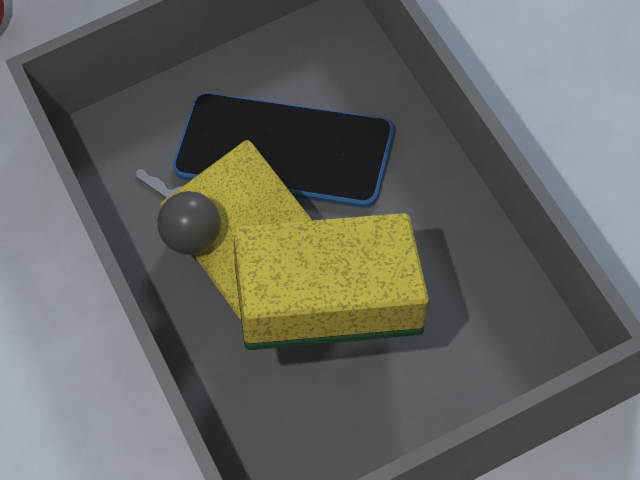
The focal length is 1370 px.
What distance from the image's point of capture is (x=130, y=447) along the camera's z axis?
0.857 meters

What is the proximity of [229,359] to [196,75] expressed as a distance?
225mm

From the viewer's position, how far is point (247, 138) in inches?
37.22

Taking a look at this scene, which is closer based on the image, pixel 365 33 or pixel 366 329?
pixel 366 329

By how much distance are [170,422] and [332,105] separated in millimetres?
253

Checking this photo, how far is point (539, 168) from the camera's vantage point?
924 millimetres

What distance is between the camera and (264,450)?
844 mm

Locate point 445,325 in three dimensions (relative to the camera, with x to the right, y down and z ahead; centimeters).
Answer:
(8.0, 5.4, 87.3)

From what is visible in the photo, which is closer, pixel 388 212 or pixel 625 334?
pixel 625 334

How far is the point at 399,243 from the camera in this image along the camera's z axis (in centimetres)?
81.4

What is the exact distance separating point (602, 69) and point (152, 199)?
1.069ft

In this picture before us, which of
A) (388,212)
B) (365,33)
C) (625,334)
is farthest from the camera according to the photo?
(365,33)

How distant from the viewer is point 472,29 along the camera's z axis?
985 millimetres

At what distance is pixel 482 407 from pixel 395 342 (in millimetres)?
70

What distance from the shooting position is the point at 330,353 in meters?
0.871

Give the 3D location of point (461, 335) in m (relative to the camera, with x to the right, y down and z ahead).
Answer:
(0.090, 0.061, 0.868)

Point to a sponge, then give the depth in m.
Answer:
(329,281), 0.794 m

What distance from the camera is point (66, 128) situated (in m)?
0.974
